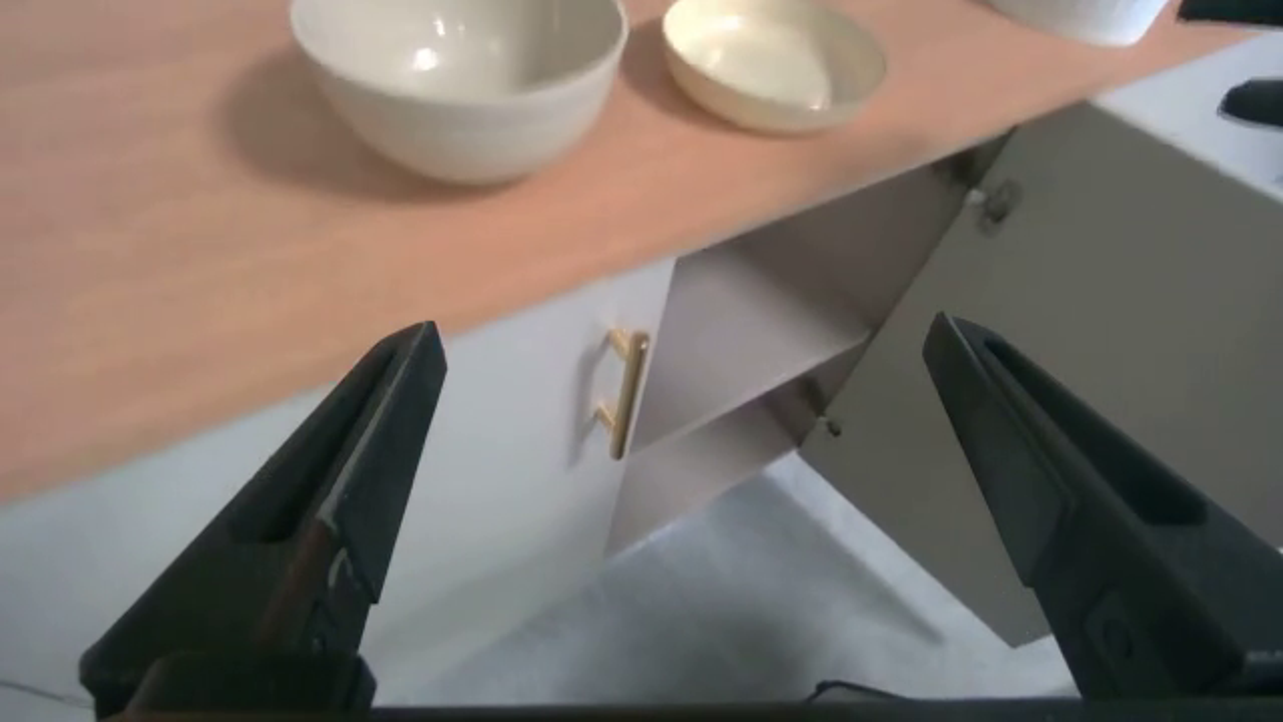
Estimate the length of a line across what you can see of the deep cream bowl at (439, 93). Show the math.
True size ≈ 12.1 cm
Opposite edges: (323, 93), (610, 93)
Apparent size = 610 - 323 = 287 px
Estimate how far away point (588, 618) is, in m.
0.977
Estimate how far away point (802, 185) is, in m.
0.381
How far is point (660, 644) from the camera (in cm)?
97.0
